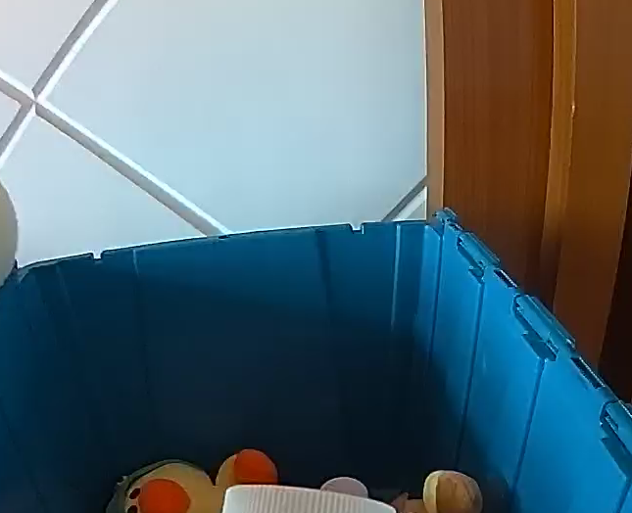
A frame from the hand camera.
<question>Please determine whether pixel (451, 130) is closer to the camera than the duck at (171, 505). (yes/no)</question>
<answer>No</answer>
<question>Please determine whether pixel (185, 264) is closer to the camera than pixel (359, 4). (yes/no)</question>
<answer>Yes</answer>
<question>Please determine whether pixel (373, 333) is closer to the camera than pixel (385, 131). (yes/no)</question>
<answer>Yes</answer>
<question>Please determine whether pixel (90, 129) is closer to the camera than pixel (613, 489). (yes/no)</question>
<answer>No</answer>
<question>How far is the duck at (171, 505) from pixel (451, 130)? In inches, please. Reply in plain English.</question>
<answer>The straight-line distance between the duck at (171, 505) and pixel (451, 130) is 17.7 in.</answer>
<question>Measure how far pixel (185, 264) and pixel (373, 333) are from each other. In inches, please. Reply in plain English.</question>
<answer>Measured in 3D, the distance from pixel (185, 264) to pixel (373, 333) is 7.4 in.</answer>
